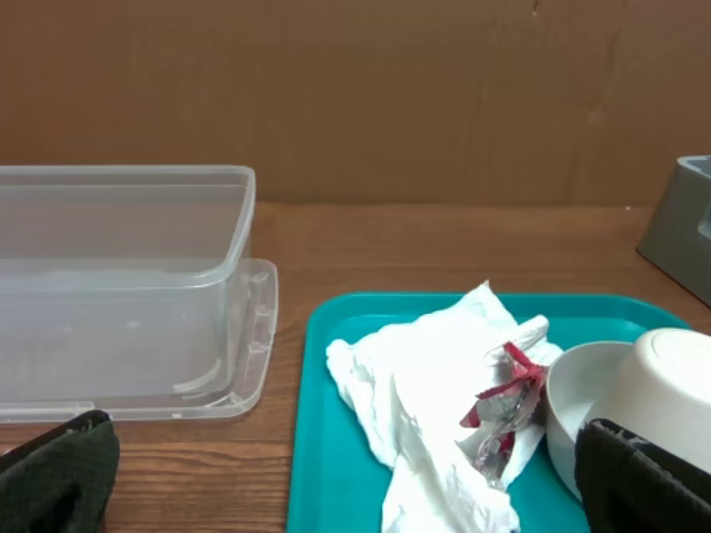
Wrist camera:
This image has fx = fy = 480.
Q: lateral offset of the white cup from the end effector's fingertips. Use cm. Number only. Count right as positive.

15.3

Give the fingertip-relative position of the teal tray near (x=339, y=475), gripper frame. Use cm. Number only. Use signs: + is right and up and forward.

[-0.6, -15.1, 12.0]

Robot self-check: advance 20 cm in gripper direction; still short of the white cup?

No.

